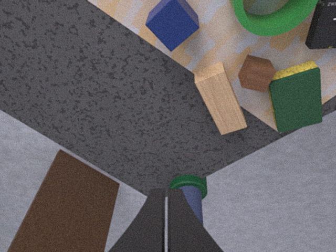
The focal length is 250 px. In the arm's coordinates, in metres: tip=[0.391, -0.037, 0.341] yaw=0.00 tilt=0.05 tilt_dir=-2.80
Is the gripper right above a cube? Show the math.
Cube: pixel (172, 22)
Spot straight below the gripper: (177, 12)
Offset right in the image ≈ -0.006 m
Offset up in the image ≈ -0.012 m
Image right, in the arm's axes = (cos(yaw), sin(yaw)) = (cos(0.00), sin(0.00)) = (1.000, 0.000)
Image up, in the arm's axes = (-sin(yaw), cos(yaw)) = (0.000, 1.000)
Move = offset right × image right + offset up × image up = -0.006 × (1.000, 0.000) + (-0.012) × (0.000, 1.000) = (-0.006, -0.012) m
Target = tip + move = (0.391, -0.037) + (-0.006, -0.012) = (0.385, -0.049) m
Length of the move = √((-0.006)² + (-0.012)²) = 0.013 m
Lined up (within 0.02 m)? 0.013 < 0.02, so yes
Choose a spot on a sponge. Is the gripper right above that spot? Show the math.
Sponge: pixel (296, 96)
Spot straight below the gripper: (177, 12)
Offset right in the image ≈ 0.191 m
Offset up in the image ≈ -0.131 m
Image right, in the arm's axes = (cos(yaw), sin(yaw)) = (cos(0.00), sin(0.00)) = (1.000, 0.000)
Image up, in the arm's axes = (-sin(yaw), cos(yaw)) = (0.000, 1.000)
Move = offset right × image right + offset up × image up = 0.191 × (1.000, 0.000) + (-0.131) × (0.000, 1.000) = (0.191, -0.131) m
Target = tip + move = (0.391, -0.037) + (0.191, -0.131) = (0.582, -0.168) m
Length of the move = √(0.191² + (-0.131)²) = 0.232 m
Lined up (within 0.02 m)? 0.232 ≥ 0.02, so no
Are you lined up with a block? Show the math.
Block: pixel (220, 98)
Spot straight below the gripper: (177, 12)
Offset right in the image ≈ 0.071 m
Offset up in the image ≈ -0.135 m
Image right, in the arm's axes = (cos(yaw), sin(yaw)) = (cos(0.00), sin(0.00)) = (1.000, 0.000)
Image up, in the arm's axes = (-sin(yaw), cos(yaw)) = (0.000, 1.000)
Move = offset right × image right + offset up × image up = 0.071 × (1.000, 0.000) + (-0.135) × (0.000, 1.000) = (0.071, -0.135) m
Target = tip + move = (0.391, -0.037) + (0.071, -0.135) = (0.462, -0.172) m
Length of the move = √(0.071² + (-0.135)²) = 0.153 m
Lined up (within 0.02 m)? 0.153 ≥ 0.02, so no
